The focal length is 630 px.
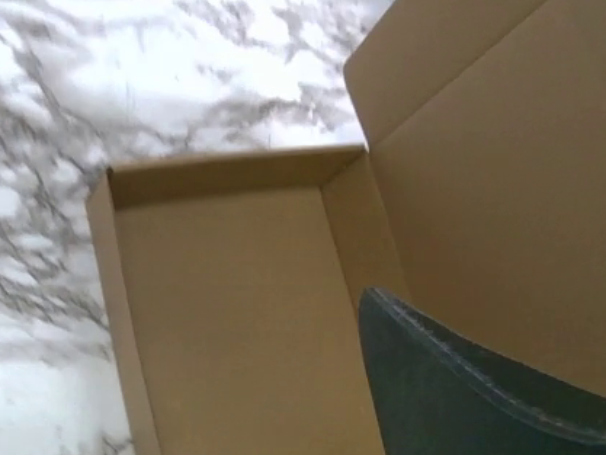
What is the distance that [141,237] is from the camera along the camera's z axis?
398mm

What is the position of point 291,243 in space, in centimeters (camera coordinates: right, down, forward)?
(-1.0, 1.1, 45.6)

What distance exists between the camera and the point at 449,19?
0.33m

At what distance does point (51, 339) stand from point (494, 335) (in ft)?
0.80

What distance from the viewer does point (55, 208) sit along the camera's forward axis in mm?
375

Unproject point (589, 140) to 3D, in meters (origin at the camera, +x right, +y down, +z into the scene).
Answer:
(0.111, -0.035, 0.268)

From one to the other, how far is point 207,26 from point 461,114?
0.23 metres

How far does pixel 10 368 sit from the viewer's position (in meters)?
0.34

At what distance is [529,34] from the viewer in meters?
0.28

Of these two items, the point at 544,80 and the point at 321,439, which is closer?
the point at 544,80

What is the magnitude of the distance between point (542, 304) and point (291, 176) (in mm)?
193

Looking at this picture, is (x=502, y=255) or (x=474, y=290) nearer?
(x=502, y=255)

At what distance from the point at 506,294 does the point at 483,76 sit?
0.11 metres

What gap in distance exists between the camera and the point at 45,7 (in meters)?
0.41

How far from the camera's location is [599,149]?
266mm

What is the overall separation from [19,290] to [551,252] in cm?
28.0

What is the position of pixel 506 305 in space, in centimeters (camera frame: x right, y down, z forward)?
(9.9, 3.9, 33.1)

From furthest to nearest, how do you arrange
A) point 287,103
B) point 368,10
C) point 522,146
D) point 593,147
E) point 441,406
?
point 368,10 > point 287,103 > point 522,146 > point 593,147 > point 441,406

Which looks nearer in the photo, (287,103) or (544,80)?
(544,80)

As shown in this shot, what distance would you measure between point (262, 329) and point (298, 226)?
8.3 centimetres

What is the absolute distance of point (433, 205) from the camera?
0.37 metres

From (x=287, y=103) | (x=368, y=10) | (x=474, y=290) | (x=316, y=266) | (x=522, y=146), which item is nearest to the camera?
(x=522, y=146)

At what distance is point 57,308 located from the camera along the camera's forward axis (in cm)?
35.8
